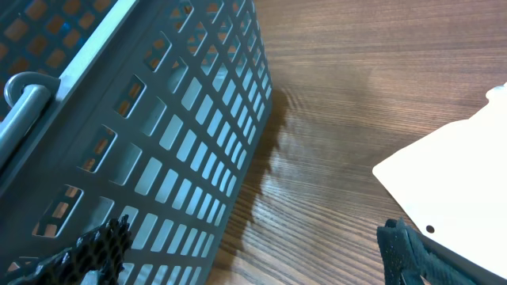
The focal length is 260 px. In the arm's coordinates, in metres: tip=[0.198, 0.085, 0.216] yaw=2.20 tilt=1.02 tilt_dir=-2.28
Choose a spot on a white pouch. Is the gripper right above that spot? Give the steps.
White pouch: at (451, 182)
Going straight down, the gripper lands at: (324, 272)
Gap right in the image ≈ 0.140 m
Gap up in the image ≈ 0.078 m
Image right, in the arm's axes = (cos(yaw), sin(yaw)) = (cos(2.20), sin(2.20)) = (-0.589, 0.808)
Image up, in the arm's axes = (-sin(yaw), cos(yaw)) = (-0.808, -0.589)
Move = gap right · image right + gap up · image up = 0.140 · (-0.589, 0.808) + 0.078 · (-0.808, -0.589) = (-0.145, 0.067) m
Goal = tip + move = (0.198, 0.085) + (-0.145, 0.067) = (0.053, 0.152) m
Distance to move = √((-0.145)² + 0.067²) = 0.160 m
Lined up (within 0.02 m)? 0.160 ≥ 0.02, so no
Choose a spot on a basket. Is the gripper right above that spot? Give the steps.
Basket: at (158, 119)
Going straight down, the gripper lands at: (324, 272)
Gap right in the image ≈ -0.081 m
Gap up in the image ≈ 0.087 m
Image right, in the arm's axes = (cos(yaw), sin(yaw)) = (cos(2.20), sin(2.20)) = (-0.589, 0.808)
Image up, in the arm's axes = (-sin(yaw), cos(yaw)) = (-0.808, -0.589)
Move = gap right · image right + gap up · image up = -0.081 · (-0.589, 0.808) + 0.087 · (-0.808, -0.589) = (-0.023, -0.117) m
Goal = tip + move = (0.198, 0.085) + (-0.023, -0.117) = (0.175, -0.032) m
Distance to move = √((-0.023)² + (-0.117)²) = 0.119 m
Lined up (within 0.02 m)? 0.119 ≥ 0.02, so no
